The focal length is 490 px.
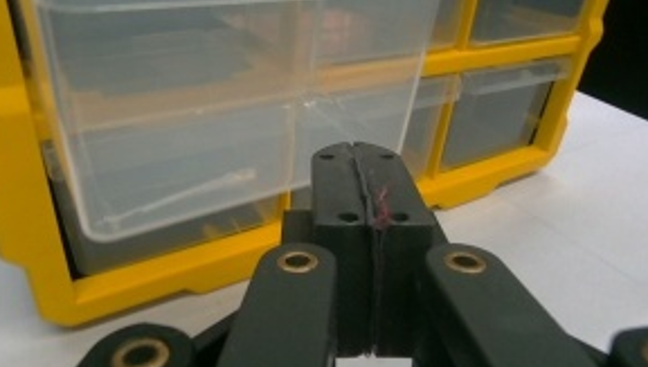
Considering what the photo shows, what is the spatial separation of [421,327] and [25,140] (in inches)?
6.68

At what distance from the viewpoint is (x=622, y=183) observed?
43.3cm

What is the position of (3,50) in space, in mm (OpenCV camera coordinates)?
(-114, -47, 166)

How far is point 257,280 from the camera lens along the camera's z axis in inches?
2.79

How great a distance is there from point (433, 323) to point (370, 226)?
2.0 centimetres

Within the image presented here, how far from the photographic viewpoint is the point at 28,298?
261 millimetres

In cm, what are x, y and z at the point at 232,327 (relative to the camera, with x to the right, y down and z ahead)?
(-1.1, 1.8, 6.1)

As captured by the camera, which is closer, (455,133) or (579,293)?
(579,293)

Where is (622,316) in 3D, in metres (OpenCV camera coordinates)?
(0.175, 0.078, 0.297)

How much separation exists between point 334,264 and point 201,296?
22.0cm

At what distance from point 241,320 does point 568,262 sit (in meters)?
0.325

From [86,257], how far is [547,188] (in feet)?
1.162

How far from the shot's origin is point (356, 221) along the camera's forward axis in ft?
0.284

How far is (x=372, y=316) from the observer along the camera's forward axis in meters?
0.089

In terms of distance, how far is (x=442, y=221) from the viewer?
1.180ft

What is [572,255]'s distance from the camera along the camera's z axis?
0.341 metres

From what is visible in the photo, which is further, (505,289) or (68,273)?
(68,273)

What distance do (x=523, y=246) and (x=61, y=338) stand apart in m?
0.289

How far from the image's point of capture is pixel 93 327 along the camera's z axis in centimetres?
25.1

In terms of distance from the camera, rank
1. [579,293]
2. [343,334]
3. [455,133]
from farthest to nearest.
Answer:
[455,133] → [579,293] → [343,334]

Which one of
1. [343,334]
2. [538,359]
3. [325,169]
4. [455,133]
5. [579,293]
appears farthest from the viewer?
[455,133]

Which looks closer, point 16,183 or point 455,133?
point 16,183

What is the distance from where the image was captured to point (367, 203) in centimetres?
9.4
